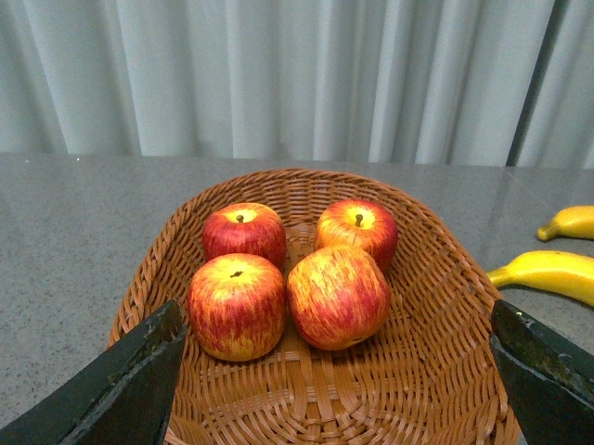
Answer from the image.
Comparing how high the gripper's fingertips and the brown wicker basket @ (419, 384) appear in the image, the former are higher.
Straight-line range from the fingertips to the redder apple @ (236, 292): 14 cm.
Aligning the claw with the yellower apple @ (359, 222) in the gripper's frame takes 4 cm right and 8 cm down.
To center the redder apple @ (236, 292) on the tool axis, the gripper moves 5 cm left and 8 cm down.
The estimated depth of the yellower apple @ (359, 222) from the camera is 31 cm.
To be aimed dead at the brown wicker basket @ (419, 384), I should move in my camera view down.
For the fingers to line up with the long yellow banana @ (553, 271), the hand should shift 22 cm right.
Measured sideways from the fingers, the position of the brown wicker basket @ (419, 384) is 7 cm right.
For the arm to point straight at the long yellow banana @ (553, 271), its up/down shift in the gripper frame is 13 cm down.
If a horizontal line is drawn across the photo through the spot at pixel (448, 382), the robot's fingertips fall above it.
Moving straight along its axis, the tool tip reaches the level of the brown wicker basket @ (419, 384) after 8 cm.
